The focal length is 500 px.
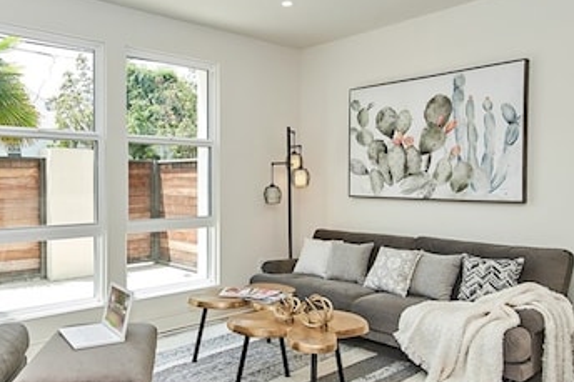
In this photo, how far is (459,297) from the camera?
387 centimetres

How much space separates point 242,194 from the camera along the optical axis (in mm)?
5079

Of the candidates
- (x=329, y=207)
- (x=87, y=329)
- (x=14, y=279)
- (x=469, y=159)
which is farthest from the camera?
(x=329, y=207)

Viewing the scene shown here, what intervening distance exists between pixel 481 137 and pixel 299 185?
1.70 m

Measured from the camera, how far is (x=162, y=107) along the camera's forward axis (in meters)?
4.51

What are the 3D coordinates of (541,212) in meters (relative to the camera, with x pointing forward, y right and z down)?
(4.01, 1.87, 0.17)

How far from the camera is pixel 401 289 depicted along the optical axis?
4034mm

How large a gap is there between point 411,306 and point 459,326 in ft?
1.53

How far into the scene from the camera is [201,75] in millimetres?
4843

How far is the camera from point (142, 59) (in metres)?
4.33

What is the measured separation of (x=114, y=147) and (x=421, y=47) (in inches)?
111

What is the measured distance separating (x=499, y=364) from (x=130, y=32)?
143 inches

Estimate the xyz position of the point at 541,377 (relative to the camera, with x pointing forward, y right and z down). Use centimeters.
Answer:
(344, 162, 121)

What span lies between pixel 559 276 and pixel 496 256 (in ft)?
1.44

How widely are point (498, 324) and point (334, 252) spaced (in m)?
1.75

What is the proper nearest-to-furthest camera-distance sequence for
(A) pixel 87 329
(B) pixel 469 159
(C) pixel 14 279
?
(A) pixel 87 329
(C) pixel 14 279
(B) pixel 469 159

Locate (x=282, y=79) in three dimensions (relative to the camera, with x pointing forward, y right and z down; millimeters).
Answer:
(5477, -68, -1200)

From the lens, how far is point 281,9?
14.1 ft

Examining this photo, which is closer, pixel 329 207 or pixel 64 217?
pixel 64 217

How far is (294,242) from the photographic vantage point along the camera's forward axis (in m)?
5.64

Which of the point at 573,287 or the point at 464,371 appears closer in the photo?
the point at 464,371

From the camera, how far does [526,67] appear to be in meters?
4.03

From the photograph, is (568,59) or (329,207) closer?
(568,59)
